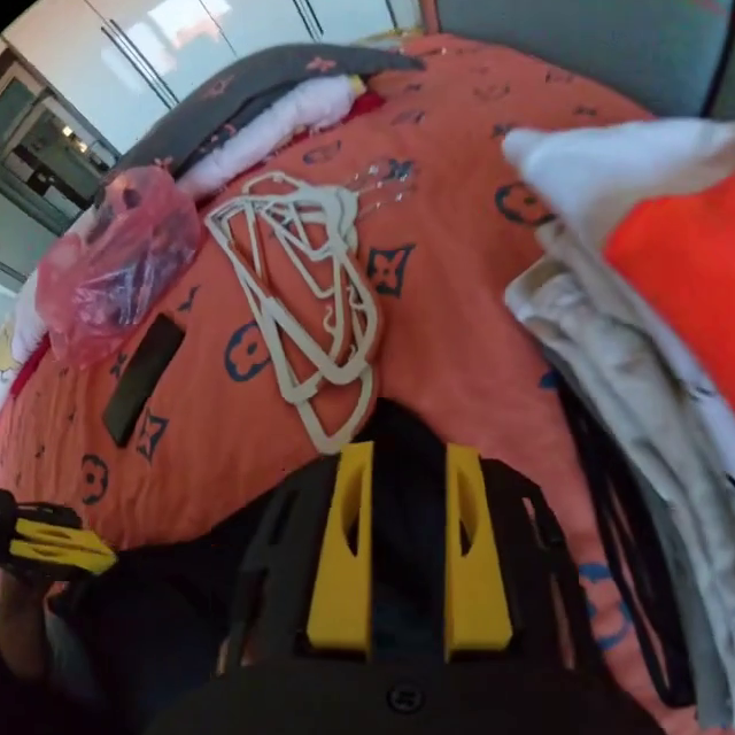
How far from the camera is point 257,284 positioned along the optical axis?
0.42 m

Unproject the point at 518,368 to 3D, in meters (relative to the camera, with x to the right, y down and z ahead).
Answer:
(0.132, -0.004, 0.267)

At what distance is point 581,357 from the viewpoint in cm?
18.2

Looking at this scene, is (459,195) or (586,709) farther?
(459,195)

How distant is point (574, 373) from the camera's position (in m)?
0.21

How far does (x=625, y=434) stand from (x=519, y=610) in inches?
6.68

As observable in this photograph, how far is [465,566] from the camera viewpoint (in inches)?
2.45

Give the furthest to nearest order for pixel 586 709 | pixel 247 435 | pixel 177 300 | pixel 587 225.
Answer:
pixel 177 300, pixel 247 435, pixel 587 225, pixel 586 709

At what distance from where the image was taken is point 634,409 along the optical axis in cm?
14.2

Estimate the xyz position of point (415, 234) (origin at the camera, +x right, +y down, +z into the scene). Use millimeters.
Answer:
(53, -159, 373)

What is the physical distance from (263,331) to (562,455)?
344mm

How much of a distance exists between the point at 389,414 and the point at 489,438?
0.09m

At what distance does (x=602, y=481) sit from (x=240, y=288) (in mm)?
485

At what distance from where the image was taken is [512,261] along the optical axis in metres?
0.32

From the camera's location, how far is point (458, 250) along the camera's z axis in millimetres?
341

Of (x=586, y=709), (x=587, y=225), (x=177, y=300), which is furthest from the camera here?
(x=177, y=300)

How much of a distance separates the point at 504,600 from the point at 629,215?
0.16 meters

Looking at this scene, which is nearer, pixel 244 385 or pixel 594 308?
pixel 594 308

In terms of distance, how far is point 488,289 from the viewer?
12.16 inches

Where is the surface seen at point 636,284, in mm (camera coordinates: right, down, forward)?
(114, -44, 110)

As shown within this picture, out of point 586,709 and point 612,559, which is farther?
point 612,559

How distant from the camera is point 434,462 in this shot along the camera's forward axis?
0.26 metres

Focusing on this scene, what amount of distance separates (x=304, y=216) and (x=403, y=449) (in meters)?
0.37
